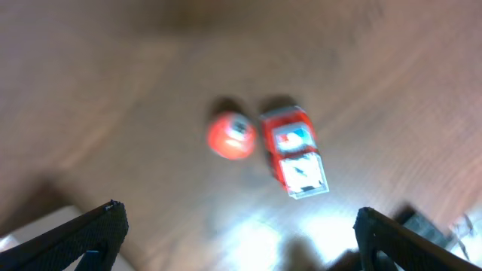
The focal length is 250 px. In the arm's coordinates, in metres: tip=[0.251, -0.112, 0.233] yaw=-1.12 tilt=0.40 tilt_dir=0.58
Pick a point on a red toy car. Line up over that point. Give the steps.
Red toy car: pixel (288, 131)
Going straight down, the gripper lands at: (249, 153)
Error right in the image ~ 0.045 m
Error up in the image ~ 0.033 m
Image right, in the arm's axes = (cos(yaw), sin(yaw)) = (cos(-1.12), sin(-1.12)) = (0.436, -0.900)
Image up, in the arm's axes = (-sin(yaw), cos(yaw)) = (0.900, 0.436)
Move = error right * image right + error up * image up = 0.045 * (0.436, -0.900) + 0.033 * (0.900, 0.436) = (0.049, -0.026) m
Goal = tip + move = (0.251, -0.112) + (0.049, -0.026) = (0.300, -0.138) m
Distance to move = sqrt(0.049**2 + (-0.026)**2) = 0.055 m
Already lined up (within 0.02 m)? 0.055 >= 0.02, so no
